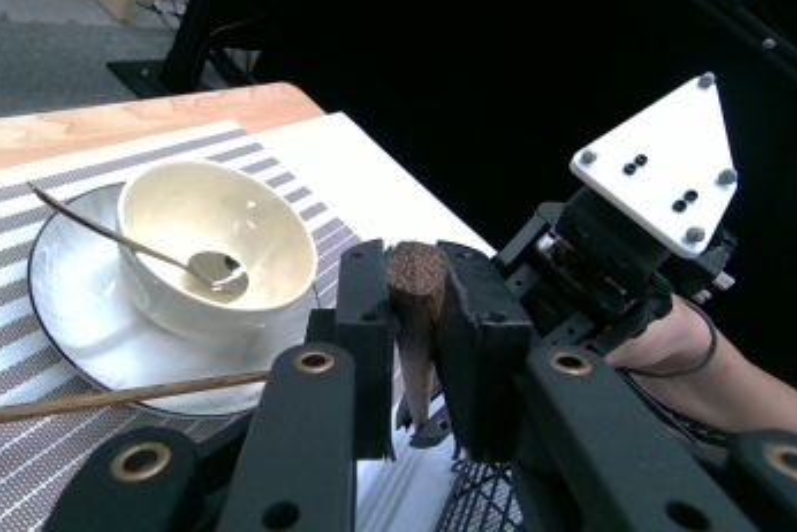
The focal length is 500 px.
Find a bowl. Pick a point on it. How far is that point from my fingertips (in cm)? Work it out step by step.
Where the fingertips would meet: at (408, 288), depth ≈ 11.4 cm
Bowl: at (194, 206), depth ≈ 33.5 cm
Forward = object depth - fingertip depth = 33.5 - 11.4 = 22.1 cm
Right of the fingertips ≈ -12.4 cm
Down from the fingertips ≈ -4.1 cm
Distance = √(forward² + right² + down²) = √(22.1² + (-12.4)² + (-4.1)²) = 25.7 cm
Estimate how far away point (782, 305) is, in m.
1.106
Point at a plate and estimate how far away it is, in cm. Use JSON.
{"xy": [127, 353], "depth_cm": 28.4}
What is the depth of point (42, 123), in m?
0.402
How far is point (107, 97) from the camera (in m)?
1.460
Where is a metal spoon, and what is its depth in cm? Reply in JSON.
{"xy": [215, 268], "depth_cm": 33.1}
